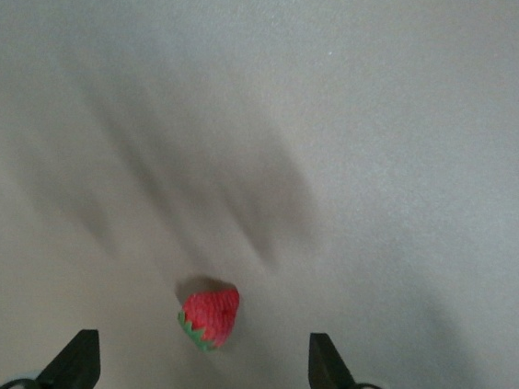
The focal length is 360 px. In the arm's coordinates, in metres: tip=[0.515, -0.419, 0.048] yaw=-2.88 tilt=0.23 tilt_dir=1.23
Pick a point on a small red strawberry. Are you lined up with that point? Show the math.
Small red strawberry: pixel (209, 311)
Where the gripper would land: (215, 318)
Offset right in the picture ≈ -0.003 m
Offset up in the picture ≈ 0.003 m
Picture right, in the arm's axes = (cos(yaw), sin(yaw)) = (cos(-2.88), sin(-2.88)) = (-0.966, -0.259)
Picture up, in the arm's axes = (-sin(yaw), cos(yaw)) = (0.259, -0.966)
Move = offset right × picture right + offset up × picture up = -0.003 × (-0.966, -0.259) + 0.003 × (0.259, -0.966) = (0.004, -0.002) m
Target = tip + move = (0.515, -0.419) + (0.004, -0.002) = (0.519, -0.421) m
Distance to move = √(0.004² + (-0.002)²) = 0.004 m
Lined up (within 0.02 m)? 0.004 < 0.02, so yes
